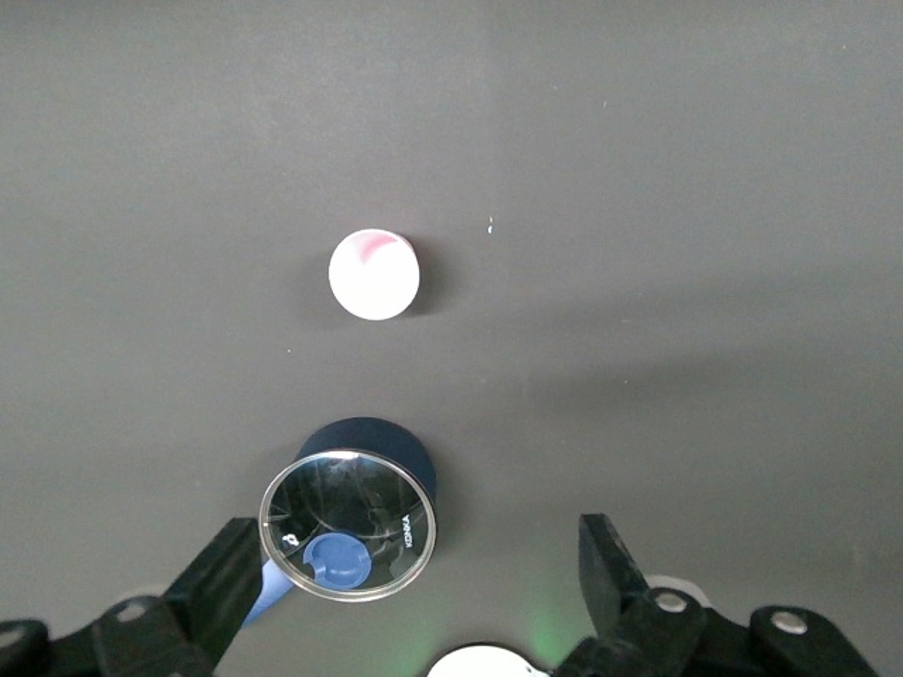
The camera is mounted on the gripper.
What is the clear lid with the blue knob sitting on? The clear lid is sitting on a dark blue pot.
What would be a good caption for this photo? A gripper reaches over a grey surface holding a lidded pot and round white objects.
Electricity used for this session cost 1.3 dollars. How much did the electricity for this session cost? 1.3 dollars
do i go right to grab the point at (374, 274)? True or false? false
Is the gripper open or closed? The gripper is open, with its two fingers spread apart.
